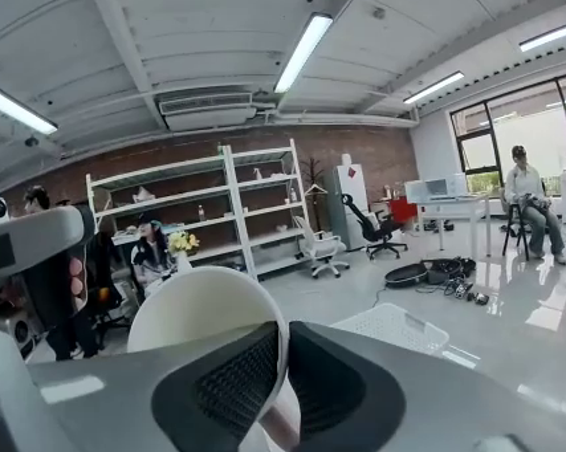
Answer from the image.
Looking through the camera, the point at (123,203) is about 2.75 m away.
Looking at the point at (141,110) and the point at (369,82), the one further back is the point at (369,82).
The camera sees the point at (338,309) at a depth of 1.78 m.
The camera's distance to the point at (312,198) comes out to 3.56 m.
